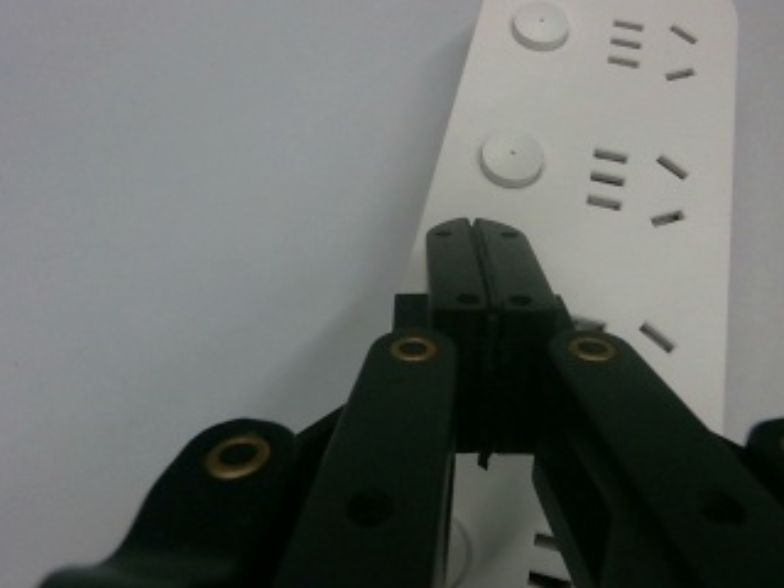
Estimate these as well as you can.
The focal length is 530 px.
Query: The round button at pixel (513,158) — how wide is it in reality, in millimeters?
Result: About 15 mm across.
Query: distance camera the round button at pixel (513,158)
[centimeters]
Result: It's about 12.7 cm away.
